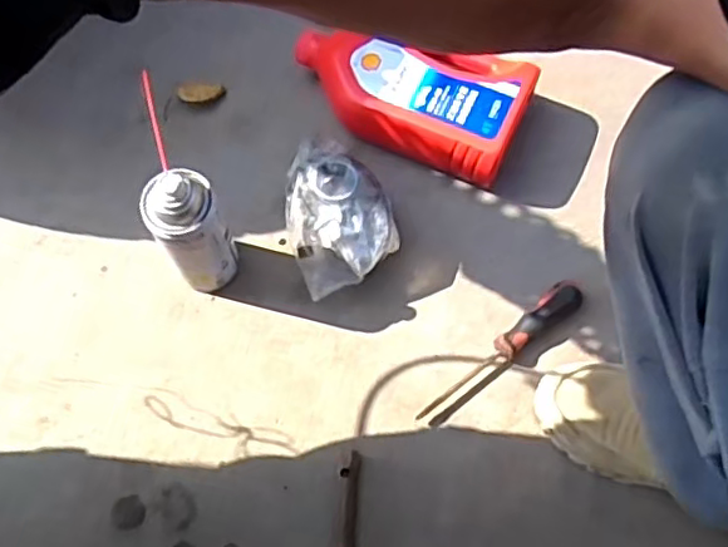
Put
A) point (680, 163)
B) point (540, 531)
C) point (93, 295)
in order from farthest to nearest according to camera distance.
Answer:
1. point (93, 295)
2. point (540, 531)
3. point (680, 163)

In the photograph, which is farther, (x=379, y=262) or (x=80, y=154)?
(x=80, y=154)

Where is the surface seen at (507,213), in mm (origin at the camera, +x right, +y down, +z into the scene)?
(157, -65, 800)

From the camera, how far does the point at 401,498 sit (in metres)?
0.692

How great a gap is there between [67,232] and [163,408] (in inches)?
9.06

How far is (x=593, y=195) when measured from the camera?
0.804m

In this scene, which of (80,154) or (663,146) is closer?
(663,146)

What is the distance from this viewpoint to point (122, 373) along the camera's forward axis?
2.408 ft

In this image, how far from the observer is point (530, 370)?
73.7 cm

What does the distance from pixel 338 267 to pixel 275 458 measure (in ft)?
0.650

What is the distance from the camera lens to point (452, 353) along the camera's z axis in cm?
74.5

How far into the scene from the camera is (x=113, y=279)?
770 millimetres

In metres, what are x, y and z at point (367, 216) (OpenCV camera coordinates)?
(0.003, -0.057, 0.726)

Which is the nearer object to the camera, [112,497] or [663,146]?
[663,146]

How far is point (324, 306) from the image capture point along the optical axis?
76.0 cm

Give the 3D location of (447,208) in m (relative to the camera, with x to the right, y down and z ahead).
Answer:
(0.091, -0.070, 0.794)

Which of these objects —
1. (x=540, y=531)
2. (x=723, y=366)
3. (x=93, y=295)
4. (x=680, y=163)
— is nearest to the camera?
(x=680, y=163)

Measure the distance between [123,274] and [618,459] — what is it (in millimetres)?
524

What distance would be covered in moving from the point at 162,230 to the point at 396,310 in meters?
0.255

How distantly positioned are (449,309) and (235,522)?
11.72 inches

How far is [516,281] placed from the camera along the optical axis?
2.546 ft

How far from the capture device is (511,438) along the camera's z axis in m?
0.716

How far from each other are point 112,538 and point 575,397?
0.451 metres
